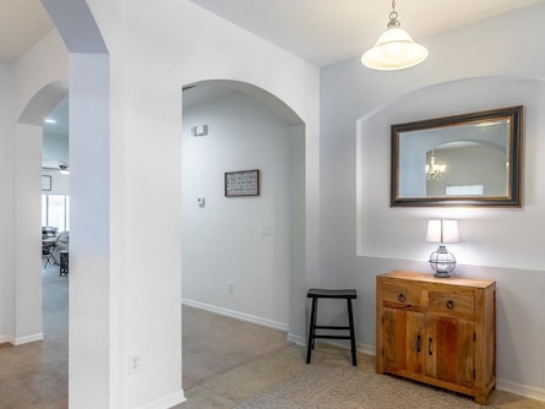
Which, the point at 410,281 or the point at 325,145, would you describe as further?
the point at 325,145

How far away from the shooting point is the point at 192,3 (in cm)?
267

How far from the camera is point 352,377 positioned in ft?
9.15

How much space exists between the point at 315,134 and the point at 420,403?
2.48 m

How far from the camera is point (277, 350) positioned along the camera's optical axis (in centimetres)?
343

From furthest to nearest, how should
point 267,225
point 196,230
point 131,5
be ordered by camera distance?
1. point 196,230
2. point 267,225
3. point 131,5

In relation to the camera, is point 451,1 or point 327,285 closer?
point 451,1

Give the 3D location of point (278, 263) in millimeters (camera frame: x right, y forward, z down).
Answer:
(82, 4100, 669)

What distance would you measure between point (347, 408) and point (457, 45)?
279 cm

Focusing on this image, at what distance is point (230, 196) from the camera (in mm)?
4618

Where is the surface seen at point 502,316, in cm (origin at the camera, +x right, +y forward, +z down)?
(169, 253, 82)

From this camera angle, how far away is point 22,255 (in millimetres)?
3847

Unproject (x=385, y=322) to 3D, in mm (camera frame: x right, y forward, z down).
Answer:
(885, 2772, 924)

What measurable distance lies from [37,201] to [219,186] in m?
1.91

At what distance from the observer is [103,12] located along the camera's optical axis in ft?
6.76

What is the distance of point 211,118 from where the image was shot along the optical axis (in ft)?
16.0

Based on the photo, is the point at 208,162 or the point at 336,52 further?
the point at 208,162

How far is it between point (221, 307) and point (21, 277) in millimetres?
2093

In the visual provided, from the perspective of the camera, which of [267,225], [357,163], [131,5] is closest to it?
[131,5]

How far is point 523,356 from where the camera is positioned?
243cm

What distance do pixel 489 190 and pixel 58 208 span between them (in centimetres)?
982

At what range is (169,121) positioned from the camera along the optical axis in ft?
8.25

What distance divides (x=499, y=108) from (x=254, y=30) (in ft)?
6.58
